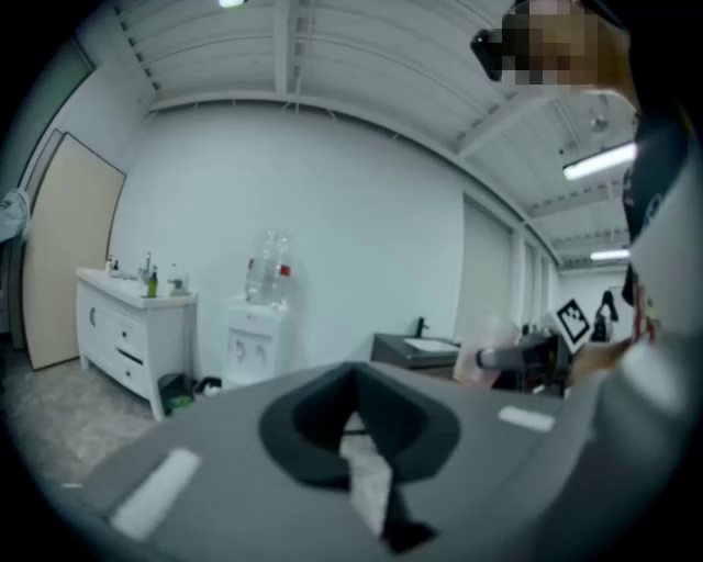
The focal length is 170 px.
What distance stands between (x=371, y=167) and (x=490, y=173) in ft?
5.268

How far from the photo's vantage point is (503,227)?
2.099 meters

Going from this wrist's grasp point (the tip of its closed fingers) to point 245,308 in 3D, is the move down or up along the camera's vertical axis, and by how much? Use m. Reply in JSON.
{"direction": "down", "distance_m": 0.091}

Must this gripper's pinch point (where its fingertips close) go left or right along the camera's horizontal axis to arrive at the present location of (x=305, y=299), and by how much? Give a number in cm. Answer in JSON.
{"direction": "left", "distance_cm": 34.3}

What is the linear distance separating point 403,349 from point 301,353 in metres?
0.721

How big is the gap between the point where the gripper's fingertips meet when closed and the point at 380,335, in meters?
1.223

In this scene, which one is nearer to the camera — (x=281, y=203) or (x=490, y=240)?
(x=281, y=203)

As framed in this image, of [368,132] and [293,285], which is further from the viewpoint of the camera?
[368,132]

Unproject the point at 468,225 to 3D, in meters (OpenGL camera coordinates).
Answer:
(1.478, 0.713, -1.817)

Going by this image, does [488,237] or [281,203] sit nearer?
[281,203]

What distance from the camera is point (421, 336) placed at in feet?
4.376

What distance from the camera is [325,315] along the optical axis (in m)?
1.188

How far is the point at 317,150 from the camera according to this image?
3.922 ft

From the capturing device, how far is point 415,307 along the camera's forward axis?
4.549ft

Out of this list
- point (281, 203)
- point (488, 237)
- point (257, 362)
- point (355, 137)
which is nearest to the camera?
point (257, 362)

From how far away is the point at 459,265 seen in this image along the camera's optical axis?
1.545m

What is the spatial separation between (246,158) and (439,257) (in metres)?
1.928

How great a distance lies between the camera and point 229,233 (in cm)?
102.1

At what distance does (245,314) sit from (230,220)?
0.772 metres

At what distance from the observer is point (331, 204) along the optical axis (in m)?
1.215

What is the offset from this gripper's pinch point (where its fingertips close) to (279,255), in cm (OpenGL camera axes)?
(-41.0, 19.6, -74.9)

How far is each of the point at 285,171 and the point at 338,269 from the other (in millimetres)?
904

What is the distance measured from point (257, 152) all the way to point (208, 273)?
1.064 metres

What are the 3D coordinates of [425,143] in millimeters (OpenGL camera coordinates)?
(748, 1424, -1336)

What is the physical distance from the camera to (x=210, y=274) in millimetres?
980

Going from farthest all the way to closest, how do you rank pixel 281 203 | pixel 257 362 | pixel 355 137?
1. pixel 355 137
2. pixel 281 203
3. pixel 257 362

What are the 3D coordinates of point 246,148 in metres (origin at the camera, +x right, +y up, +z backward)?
(-0.902, 1.127, -1.039)
